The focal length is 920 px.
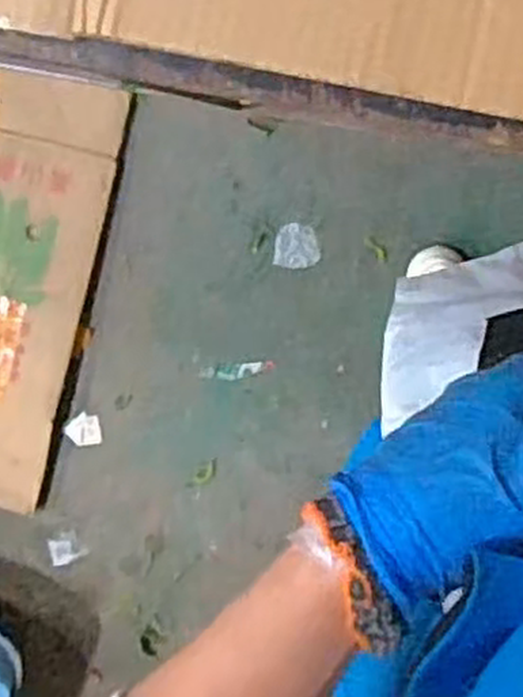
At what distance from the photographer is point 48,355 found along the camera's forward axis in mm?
1349

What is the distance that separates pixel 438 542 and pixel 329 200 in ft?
3.057

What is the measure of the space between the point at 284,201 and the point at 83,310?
32.4 centimetres

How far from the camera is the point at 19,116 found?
1.281 metres

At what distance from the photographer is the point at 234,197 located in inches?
49.29

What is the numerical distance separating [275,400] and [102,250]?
12.48 inches

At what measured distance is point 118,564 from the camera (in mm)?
1380

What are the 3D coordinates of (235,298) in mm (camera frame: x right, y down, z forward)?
(-34, -73, 1283)

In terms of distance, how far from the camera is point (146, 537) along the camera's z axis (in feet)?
4.472

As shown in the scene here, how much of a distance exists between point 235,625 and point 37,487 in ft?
3.632

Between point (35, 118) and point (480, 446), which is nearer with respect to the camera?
point (480, 446)

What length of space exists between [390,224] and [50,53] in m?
0.833

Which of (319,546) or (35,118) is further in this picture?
(35,118)

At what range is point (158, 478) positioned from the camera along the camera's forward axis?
134.5 cm

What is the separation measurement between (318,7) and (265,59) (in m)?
0.030

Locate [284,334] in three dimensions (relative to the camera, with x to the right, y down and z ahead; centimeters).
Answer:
(3.3, -2.2, 127.2)

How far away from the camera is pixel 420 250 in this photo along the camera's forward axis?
117.6cm

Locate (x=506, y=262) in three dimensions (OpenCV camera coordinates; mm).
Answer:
(179, -63, 664)

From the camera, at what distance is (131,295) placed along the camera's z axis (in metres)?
1.313

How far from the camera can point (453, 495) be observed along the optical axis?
0.322 m
